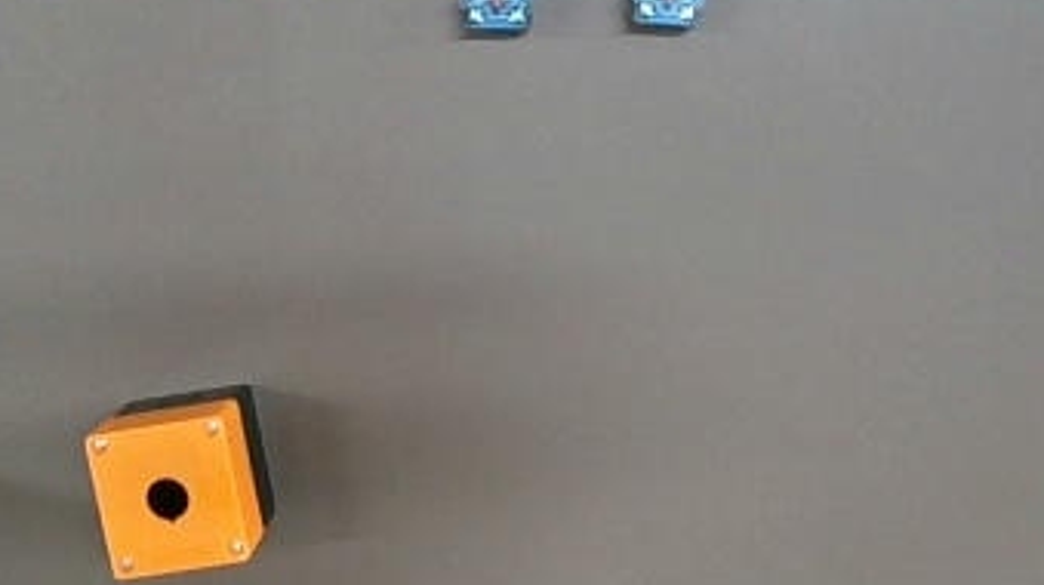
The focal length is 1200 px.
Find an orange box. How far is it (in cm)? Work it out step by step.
Position in the image: (180, 460)
Endpoints: (98, 498), (265, 468)
Span in the image = sqrt((265 - 98)**2 + (498 - 468)**2) = 170 px
True span ~ 8.4 cm
Depth = focal length * true span / span in the image = 1200 * 8.4 / 170 = 59.3 cm
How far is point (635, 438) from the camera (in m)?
0.656
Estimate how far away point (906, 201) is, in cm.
64.0
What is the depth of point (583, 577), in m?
0.665
